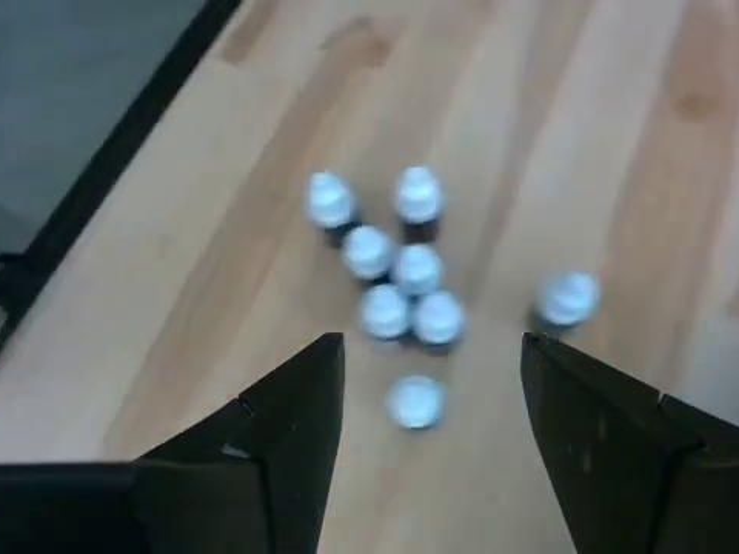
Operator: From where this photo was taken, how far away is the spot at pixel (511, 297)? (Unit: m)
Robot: 0.212 m
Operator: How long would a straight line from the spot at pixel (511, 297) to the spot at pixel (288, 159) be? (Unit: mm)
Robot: 127 mm
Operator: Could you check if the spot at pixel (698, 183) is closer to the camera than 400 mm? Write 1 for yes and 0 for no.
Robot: 1
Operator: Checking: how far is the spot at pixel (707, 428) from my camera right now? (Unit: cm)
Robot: 6.3 cm
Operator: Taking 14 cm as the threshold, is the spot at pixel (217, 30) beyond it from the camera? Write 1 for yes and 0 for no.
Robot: 1
